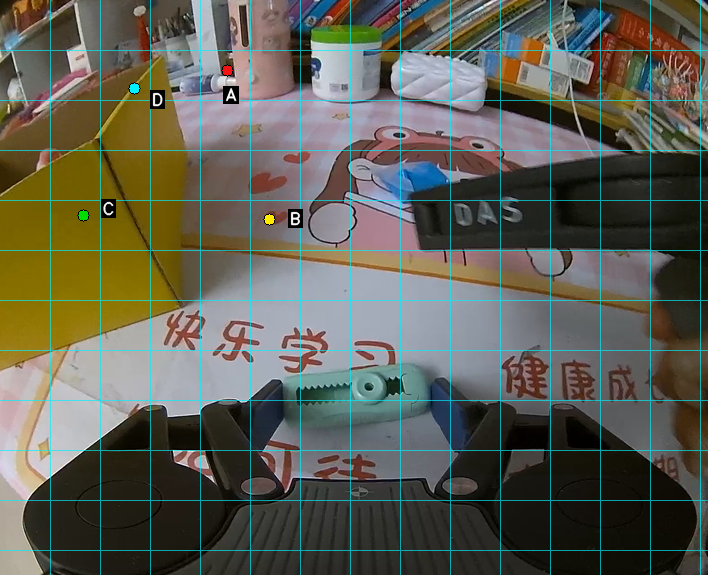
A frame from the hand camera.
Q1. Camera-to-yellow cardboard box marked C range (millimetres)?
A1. 121

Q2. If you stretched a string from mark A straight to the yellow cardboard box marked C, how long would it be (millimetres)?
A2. 487

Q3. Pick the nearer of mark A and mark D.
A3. mark D

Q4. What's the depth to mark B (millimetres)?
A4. 244

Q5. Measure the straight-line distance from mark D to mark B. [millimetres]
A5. 138

